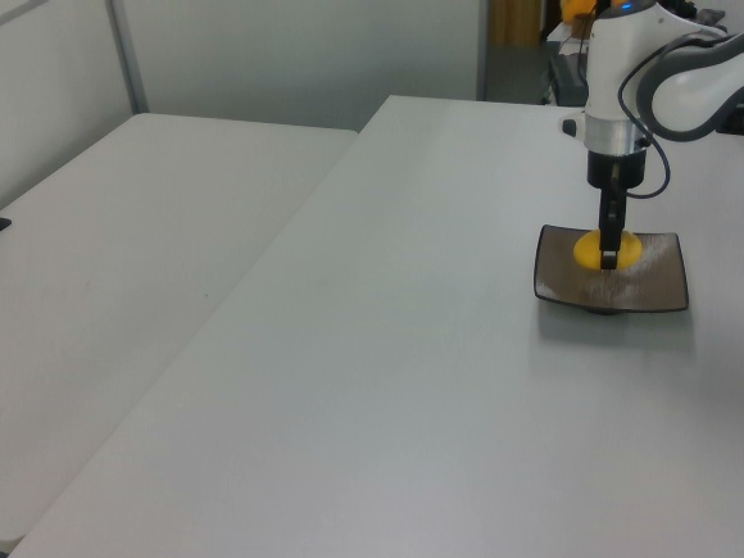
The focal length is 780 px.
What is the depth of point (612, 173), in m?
1.05
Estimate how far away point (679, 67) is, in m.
0.87
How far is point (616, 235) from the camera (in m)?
1.07
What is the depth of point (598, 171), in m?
1.06
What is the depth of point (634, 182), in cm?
105.8
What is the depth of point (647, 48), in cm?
95.3
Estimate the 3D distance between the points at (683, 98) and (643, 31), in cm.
12.5
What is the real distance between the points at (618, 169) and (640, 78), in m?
0.12
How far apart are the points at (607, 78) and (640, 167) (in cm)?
14.0
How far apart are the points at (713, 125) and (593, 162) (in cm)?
19.5
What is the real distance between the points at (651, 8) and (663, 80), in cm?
12.2
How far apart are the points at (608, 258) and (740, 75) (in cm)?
33.0
